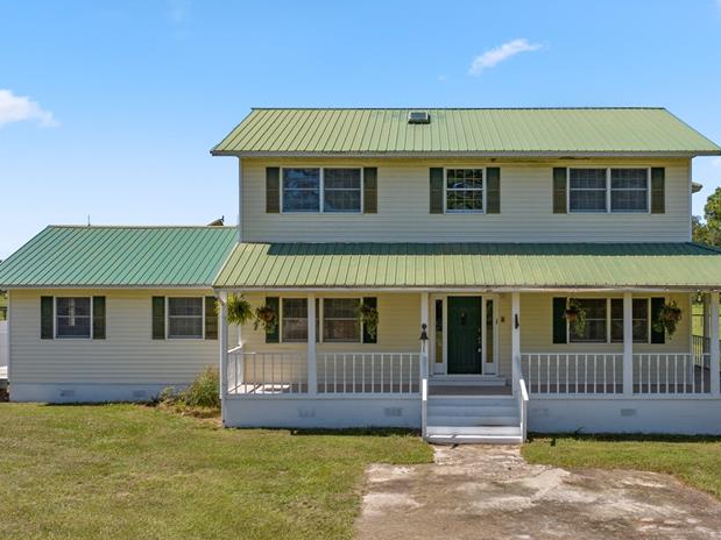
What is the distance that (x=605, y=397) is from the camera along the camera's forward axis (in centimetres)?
1303

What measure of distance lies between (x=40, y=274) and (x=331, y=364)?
7975 millimetres

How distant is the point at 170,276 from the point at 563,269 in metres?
9.77

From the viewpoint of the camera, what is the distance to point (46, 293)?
17032mm

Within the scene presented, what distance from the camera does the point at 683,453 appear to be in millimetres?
11332

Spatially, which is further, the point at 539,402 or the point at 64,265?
the point at 64,265

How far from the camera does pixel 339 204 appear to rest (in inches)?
625

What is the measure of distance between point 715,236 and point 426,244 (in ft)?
107

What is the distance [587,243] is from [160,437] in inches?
416

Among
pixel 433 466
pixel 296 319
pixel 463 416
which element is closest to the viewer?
pixel 433 466

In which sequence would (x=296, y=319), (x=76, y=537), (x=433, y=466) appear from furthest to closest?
(x=296, y=319), (x=433, y=466), (x=76, y=537)

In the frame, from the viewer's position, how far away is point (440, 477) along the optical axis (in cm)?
1031

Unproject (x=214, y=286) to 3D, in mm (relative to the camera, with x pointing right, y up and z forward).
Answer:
(-2963, -352, 13349)

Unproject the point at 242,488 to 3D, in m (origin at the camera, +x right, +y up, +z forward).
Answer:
(-1.77, -3.31, 9.74)

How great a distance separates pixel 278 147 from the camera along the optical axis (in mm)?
15708

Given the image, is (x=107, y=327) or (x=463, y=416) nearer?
(x=463, y=416)

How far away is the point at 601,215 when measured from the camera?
15.2 meters

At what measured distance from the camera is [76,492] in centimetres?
965

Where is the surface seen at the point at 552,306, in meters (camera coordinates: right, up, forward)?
(4.61, -0.88, 14.95)

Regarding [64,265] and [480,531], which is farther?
[64,265]

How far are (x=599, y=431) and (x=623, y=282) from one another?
125 inches

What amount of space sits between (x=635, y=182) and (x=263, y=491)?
11.4 meters

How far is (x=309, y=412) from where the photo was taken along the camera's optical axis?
1367 centimetres
